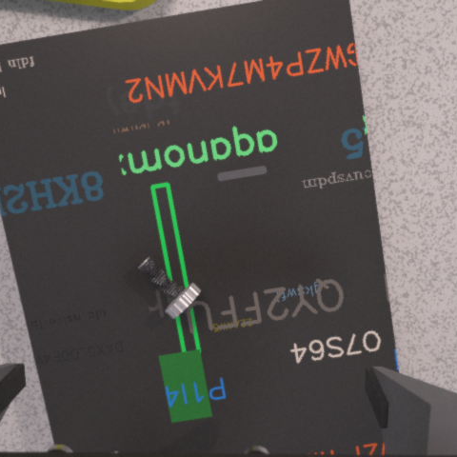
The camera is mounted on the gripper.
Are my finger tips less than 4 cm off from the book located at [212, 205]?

No

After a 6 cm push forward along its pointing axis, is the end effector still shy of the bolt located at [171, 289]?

No

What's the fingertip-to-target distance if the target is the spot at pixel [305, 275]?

6.7 cm

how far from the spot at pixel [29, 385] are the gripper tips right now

11.7 cm

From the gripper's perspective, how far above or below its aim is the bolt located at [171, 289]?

Up 1.0 cm

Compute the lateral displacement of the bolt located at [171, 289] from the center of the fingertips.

Left 1.4 cm

